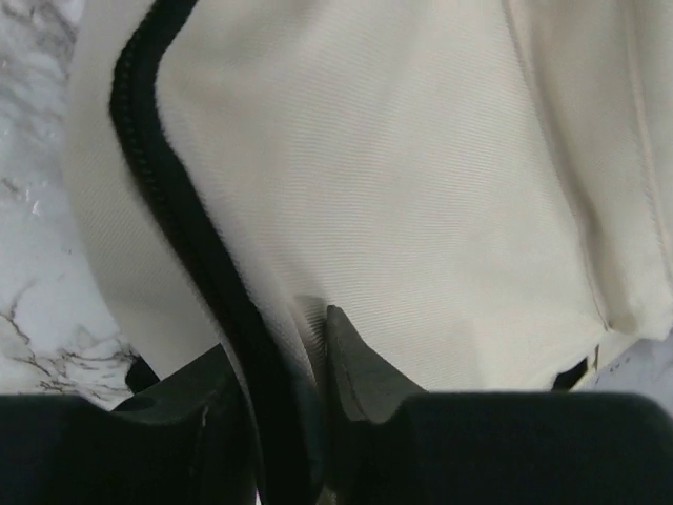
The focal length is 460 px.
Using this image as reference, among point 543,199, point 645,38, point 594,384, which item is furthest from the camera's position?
point 594,384

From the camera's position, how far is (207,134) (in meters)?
0.126

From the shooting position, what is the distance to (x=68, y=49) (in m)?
0.146

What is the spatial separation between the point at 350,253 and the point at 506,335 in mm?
97

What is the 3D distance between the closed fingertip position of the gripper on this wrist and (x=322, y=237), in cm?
2.7

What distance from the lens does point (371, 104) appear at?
0.474 feet

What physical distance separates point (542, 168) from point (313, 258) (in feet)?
0.323

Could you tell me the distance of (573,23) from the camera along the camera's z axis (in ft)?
0.500

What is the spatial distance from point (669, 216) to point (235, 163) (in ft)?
0.535

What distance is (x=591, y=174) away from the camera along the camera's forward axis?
0.581 ft

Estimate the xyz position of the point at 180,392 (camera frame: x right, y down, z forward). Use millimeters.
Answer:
(-27, 24, 77)

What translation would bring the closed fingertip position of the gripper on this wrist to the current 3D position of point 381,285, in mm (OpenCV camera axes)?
(29, -8, 21)

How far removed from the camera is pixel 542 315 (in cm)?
21.5

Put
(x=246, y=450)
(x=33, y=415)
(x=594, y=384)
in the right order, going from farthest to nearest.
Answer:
(x=594, y=384)
(x=246, y=450)
(x=33, y=415)

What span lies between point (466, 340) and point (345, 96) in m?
0.118

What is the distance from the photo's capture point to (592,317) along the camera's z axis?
22.7 cm

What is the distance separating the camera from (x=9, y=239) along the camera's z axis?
157 millimetres

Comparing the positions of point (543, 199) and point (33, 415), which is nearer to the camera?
point (33, 415)

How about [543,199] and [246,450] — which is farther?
[543,199]

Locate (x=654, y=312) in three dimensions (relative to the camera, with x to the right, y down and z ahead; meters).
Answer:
(0.143, 0.027, 0.208)

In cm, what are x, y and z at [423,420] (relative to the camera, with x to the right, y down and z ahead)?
(0.7, 1.4, 3.8)

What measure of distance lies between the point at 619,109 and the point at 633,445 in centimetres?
15.9

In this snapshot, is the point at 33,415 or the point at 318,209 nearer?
the point at 33,415

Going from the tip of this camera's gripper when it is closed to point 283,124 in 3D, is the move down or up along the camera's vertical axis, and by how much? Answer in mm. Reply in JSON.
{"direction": "up", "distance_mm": 59}

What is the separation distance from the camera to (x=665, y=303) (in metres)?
0.204

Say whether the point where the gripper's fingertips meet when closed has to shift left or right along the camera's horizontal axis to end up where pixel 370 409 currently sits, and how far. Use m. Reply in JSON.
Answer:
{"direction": "right", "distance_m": 0.018}
